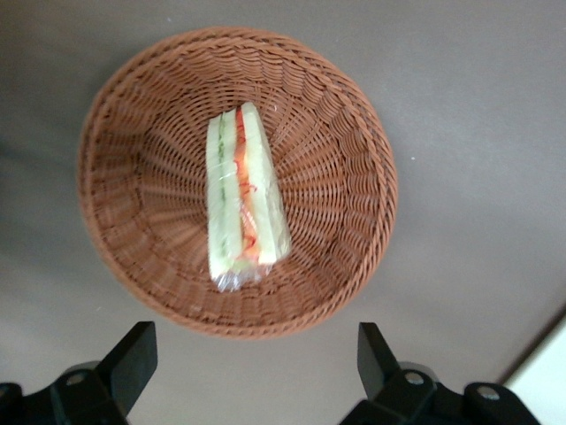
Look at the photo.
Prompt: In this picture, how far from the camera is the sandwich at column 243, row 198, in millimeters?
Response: about 263 millimeters

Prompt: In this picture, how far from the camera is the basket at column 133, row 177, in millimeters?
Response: about 353 millimeters

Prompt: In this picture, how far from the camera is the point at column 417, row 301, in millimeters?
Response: about 396 millimeters

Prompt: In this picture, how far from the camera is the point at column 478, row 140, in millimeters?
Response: about 332 millimeters

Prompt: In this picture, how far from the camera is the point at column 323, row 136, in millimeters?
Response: about 328 millimeters

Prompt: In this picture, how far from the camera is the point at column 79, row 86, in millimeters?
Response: about 335 millimeters

